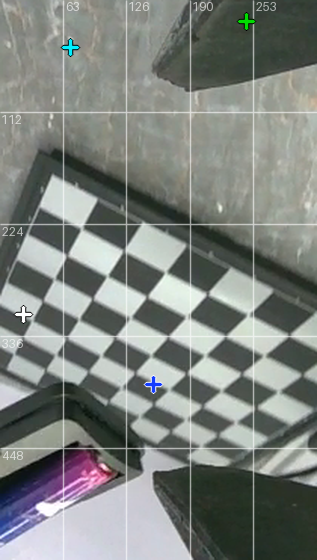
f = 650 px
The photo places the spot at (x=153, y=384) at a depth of 61.0 cm.
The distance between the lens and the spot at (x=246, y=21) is 11.2 cm.
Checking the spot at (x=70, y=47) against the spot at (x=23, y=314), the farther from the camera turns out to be the spot at (x=23, y=314).
